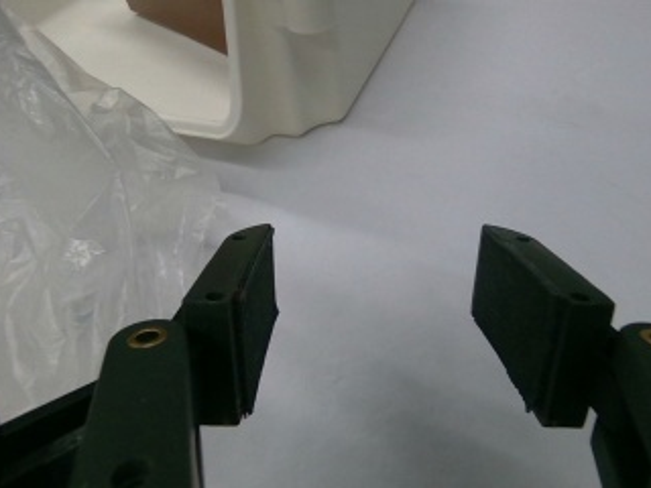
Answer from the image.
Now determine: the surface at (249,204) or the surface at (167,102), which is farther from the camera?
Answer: the surface at (167,102)
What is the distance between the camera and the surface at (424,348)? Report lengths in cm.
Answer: about 13.3 cm
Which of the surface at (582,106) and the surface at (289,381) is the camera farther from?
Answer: the surface at (582,106)
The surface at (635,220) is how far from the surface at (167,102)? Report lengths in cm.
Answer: about 22.7 cm
